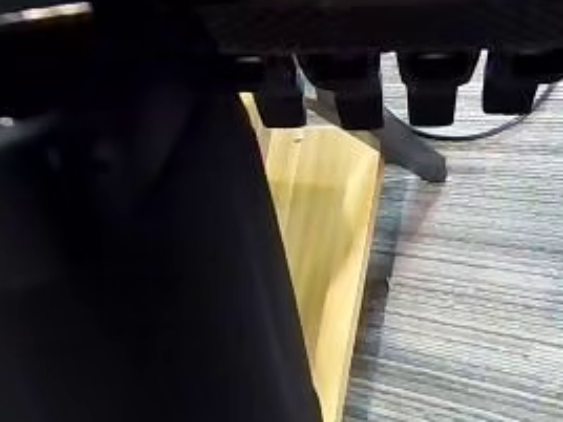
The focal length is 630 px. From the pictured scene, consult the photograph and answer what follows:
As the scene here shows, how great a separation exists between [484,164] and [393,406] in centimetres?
25.6

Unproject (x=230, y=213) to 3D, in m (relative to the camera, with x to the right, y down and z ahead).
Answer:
(-0.005, 0.000, 0.062)

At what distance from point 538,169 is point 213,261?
57.6 cm

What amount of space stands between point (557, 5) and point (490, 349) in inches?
22.21

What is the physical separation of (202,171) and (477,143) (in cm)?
59.3

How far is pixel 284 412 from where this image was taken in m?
0.07

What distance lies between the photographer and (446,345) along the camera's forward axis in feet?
1.96

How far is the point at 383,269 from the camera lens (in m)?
0.65

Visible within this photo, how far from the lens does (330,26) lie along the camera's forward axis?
63 millimetres

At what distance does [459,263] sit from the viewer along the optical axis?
1.985 ft

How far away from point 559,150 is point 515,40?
557mm

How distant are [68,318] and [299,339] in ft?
0.09

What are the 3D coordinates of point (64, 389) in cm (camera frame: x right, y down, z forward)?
(-1.7, 1.4, 5.4)

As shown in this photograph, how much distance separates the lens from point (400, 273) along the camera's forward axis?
2.094 ft

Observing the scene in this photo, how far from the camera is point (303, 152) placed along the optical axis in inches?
21.70

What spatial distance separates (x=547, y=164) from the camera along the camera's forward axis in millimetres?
573

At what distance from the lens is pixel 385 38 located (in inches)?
2.60

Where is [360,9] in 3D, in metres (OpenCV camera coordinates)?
(0.008, -0.019, 0.060)
